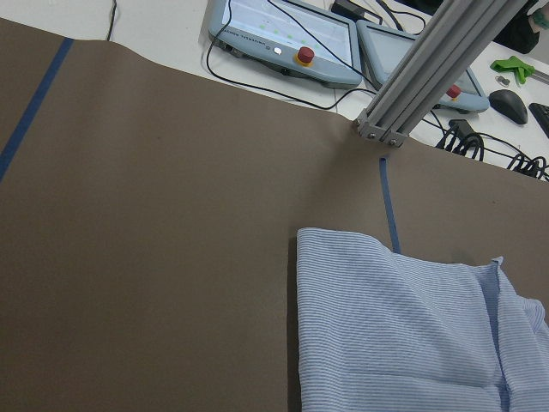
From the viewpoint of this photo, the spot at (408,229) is 18.8 inches away.
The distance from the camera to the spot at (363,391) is 13.4 inches.
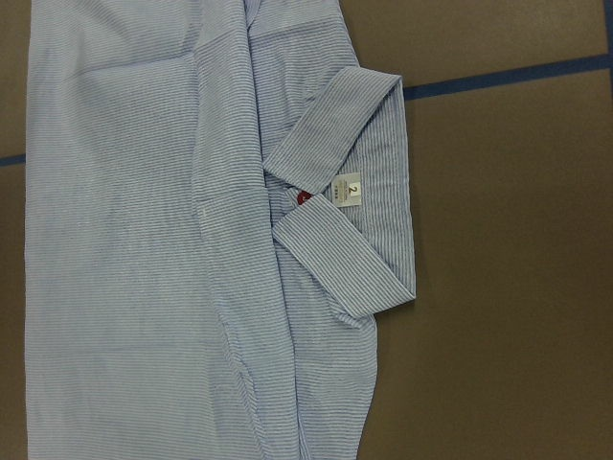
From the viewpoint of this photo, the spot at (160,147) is 15.8 inches away.
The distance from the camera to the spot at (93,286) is 16.3 inches.
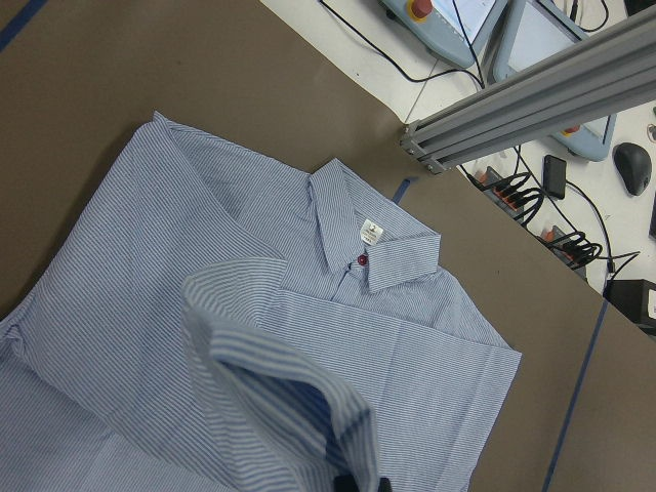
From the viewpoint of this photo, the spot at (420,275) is 22.3 inches away.
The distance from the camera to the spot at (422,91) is 28.9 inches.
